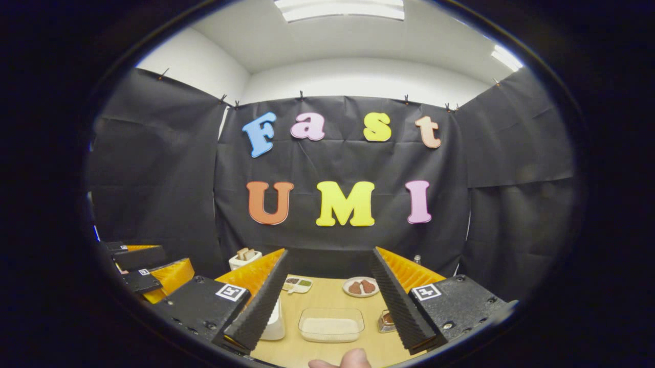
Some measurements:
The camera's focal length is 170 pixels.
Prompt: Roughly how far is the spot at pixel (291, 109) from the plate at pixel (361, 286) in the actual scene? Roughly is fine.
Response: Close to 1393 mm.

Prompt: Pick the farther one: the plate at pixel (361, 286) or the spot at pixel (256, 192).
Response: The spot at pixel (256, 192).

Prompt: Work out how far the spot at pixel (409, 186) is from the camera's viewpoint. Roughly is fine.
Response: Maybe 970 mm.

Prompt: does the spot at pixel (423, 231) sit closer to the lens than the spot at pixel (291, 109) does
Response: yep

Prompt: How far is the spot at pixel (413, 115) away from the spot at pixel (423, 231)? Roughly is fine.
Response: Close to 1002 mm.

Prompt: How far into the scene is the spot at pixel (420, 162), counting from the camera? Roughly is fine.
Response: 1002 mm.

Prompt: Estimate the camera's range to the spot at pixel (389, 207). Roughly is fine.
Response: Roughly 966 mm from the viewpoint.

